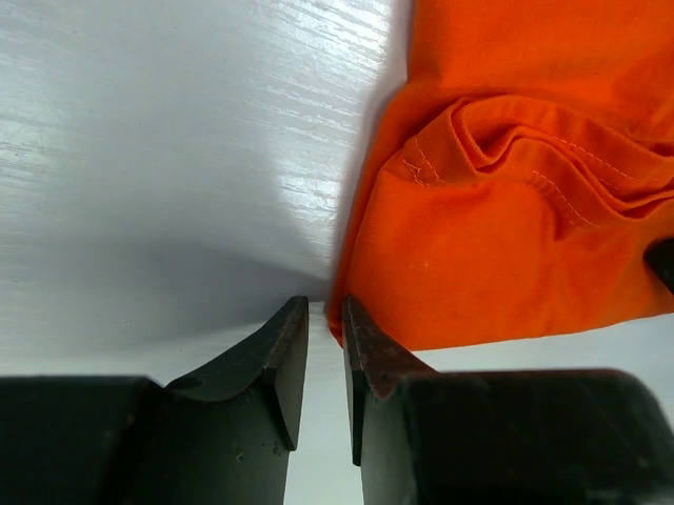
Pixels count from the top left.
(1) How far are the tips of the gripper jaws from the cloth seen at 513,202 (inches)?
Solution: 3.2 in in a straight line.
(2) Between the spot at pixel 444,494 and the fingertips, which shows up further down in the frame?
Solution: The spot at pixel 444,494 is further down in the frame.
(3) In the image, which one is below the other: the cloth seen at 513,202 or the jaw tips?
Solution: The jaw tips appear below the cloth seen at 513,202 in the image.
